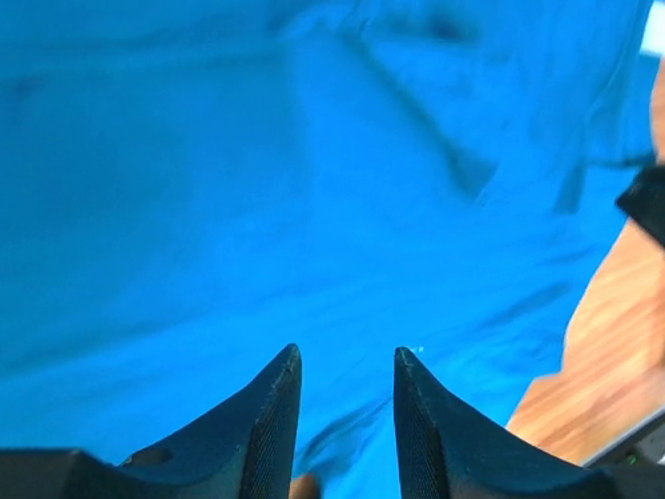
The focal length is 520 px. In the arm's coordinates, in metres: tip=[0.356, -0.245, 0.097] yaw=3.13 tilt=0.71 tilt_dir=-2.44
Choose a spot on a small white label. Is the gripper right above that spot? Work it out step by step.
Small white label: pixel (664, 13)
Going straight down, the gripper lands at: (237, 269)
Gap right in the image: about 0.252 m
Gap up in the image: about 0.104 m
Image right, in the arm's axes = (cos(yaw), sin(yaw)) = (cos(3.13), sin(3.13)) = (-1.000, 0.012)
Image up, in the arm's axes = (-sin(yaw), cos(yaw)) = (-0.012, -1.000)
Move = gap right * image right + gap up * image up = 0.252 * (-1.000, 0.012) + 0.104 * (-0.012, -1.000) = (-0.253, -0.101) m
New position = tip + move = (0.356, -0.245) + (-0.253, -0.101) = (0.103, -0.346) m
Length of the move = sqrt((-0.253)^2 + (-0.101)^2) = 0.272 m
Lined up (within 0.02 m)? 0.272 >= 0.02, so no
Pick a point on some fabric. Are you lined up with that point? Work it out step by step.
Fabric: pixel (185, 172)
Going straight down, the gripper lands at: (237, 269)
Gap right in the image: about -0.016 m
Gap up in the image: about 0.041 m
Image right, in the arm's axes = (cos(yaw), sin(yaw)) = (cos(3.13), sin(3.13)) = (-1.000, 0.012)
Image up, in the arm's axes = (-sin(yaw), cos(yaw)) = (-0.012, -1.000)
Move = gap right * image right + gap up * image up = -0.016 * (-1.000, 0.012) + 0.041 * (-0.012, -1.000) = (0.016, -0.041) m
New position = tip + move = (0.356, -0.245) + (0.016, -0.041) = (0.372, -0.286) m
Length of the move = sqrt(0.016^2 + (-0.041)^2) = 0.044 m
Lined up (within 0.02 m)? 0.044 >= 0.02, so no
